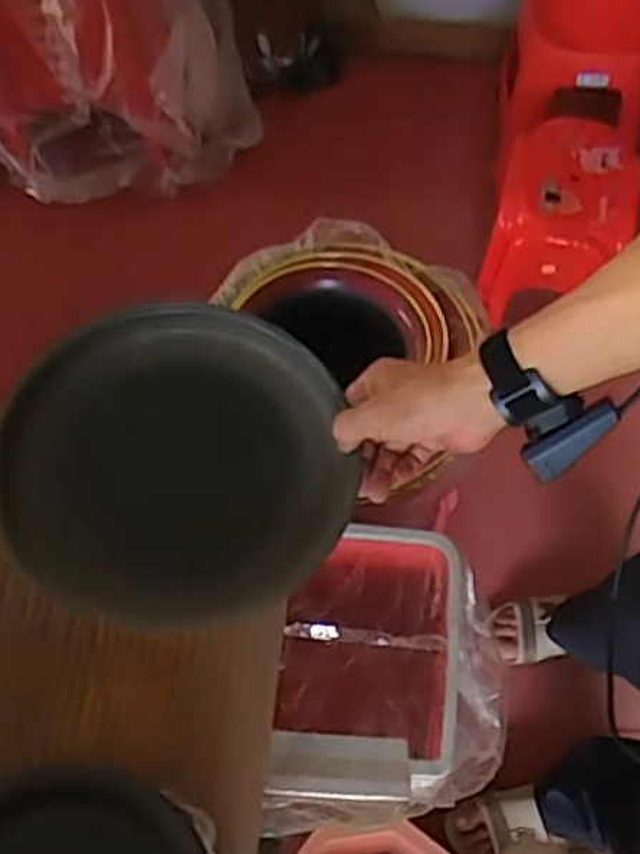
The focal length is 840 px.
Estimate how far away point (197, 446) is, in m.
0.593
